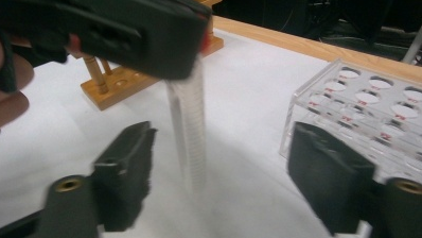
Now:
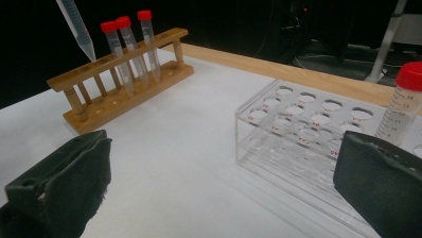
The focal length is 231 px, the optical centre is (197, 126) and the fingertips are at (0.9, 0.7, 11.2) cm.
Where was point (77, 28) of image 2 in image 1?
out of view
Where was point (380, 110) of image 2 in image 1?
out of view
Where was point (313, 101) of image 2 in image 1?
[389, 88]
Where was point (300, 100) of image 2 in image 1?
[373, 85]
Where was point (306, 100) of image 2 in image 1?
[380, 86]
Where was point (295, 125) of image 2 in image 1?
[373, 117]
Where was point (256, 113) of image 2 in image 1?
[317, 97]
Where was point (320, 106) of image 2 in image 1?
[401, 95]
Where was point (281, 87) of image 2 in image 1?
[343, 68]
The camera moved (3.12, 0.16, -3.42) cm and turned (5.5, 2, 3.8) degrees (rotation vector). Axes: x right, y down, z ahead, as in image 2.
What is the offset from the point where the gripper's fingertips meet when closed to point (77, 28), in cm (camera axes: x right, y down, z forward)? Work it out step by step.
Same point in image 1: out of view, so can't triangulate
Depth by eye ≈ 25.6 cm
Right of the camera = (x - centre x) · depth / focal length = (77 - 197) · 25.6 / 231 = -13.3 cm
Down from the camera = (y - centre y) · depth / focal length = (28 - 126) · 25.6 / 231 = -10.9 cm
From the fingertips = (right, down, depth) - fingertips = (-13.3, -10.9, 25.6) - (0.9, 0.7, 11.2) = (-14.2, -11.6, 14.4) cm
Between the fingers? no
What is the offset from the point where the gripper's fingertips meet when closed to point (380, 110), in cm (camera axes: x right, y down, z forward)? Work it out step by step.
Same point in image 1: out of view, so can't triangulate
Depth by eye ≈ 19.7 cm
Right of the camera = (x - centre x) · depth / focal length = (380 - 197) · 19.7 / 231 = 15.6 cm
Down from the camera = (y - centre y) · depth / focal length = (110 - 126) · 19.7 / 231 = -1.4 cm
From the fingertips = (right, down, depth) - fingertips = (15.6, -1.4, 19.7) - (0.9, 0.7, 11.2) = (14.7, -2.1, 8.5) cm
Between the fingers? no
